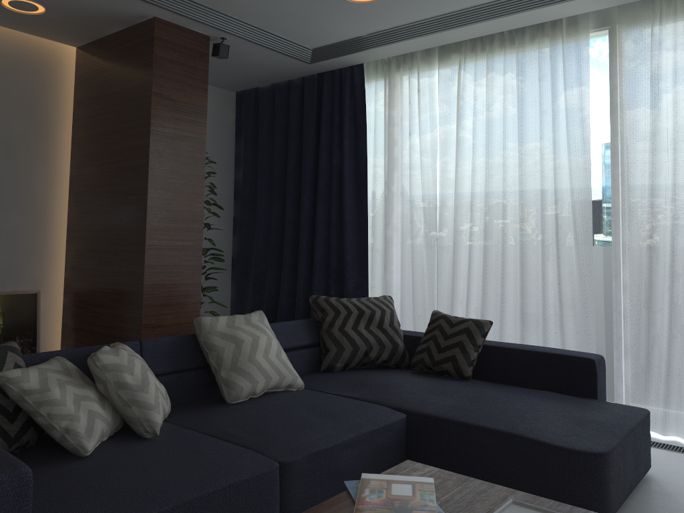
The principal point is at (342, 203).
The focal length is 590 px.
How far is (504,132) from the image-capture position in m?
4.11

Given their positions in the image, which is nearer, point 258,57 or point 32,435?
point 32,435

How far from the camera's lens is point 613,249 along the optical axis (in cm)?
370

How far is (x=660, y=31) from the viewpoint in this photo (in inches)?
136

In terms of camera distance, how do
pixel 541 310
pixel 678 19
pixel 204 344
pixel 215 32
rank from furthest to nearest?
pixel 215 32 > pixel 541 310 > pixel 678 19 > pixel 204 344

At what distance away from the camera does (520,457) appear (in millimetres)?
2397

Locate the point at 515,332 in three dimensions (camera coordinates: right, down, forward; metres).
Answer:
(1.18, 0.87, 4.01)

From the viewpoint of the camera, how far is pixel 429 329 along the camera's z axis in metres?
3.56

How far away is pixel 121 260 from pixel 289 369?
161cm

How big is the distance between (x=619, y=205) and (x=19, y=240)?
163 inches

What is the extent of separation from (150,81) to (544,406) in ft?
9.96

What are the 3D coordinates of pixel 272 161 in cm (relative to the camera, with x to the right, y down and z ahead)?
(-65, -39, 548)

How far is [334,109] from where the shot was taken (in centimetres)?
500

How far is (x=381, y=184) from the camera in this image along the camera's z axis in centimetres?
479

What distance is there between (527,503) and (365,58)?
3.67 m

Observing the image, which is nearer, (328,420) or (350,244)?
(328,420)

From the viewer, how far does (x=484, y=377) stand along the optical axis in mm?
3404

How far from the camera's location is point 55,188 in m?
4.51

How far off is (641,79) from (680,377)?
1.75m

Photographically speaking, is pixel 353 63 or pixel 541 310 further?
pixel 353 63

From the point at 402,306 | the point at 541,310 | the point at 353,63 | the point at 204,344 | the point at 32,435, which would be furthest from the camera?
the point at 353,63

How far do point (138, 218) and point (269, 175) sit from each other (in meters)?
1.78

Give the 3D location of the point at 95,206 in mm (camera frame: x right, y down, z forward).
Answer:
(-1755, 21, 4207)
